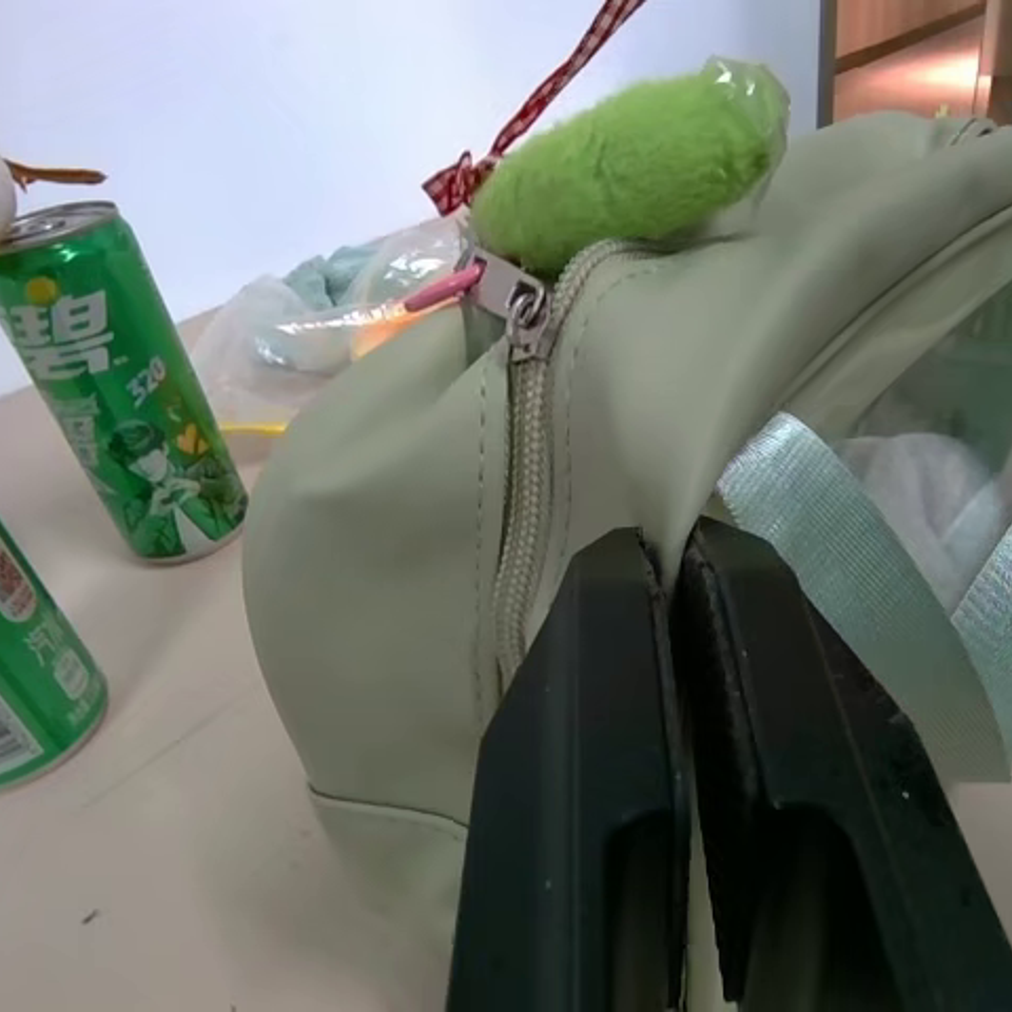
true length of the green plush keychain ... 52 mm
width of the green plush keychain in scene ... 22 mm
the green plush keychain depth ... 120 mm
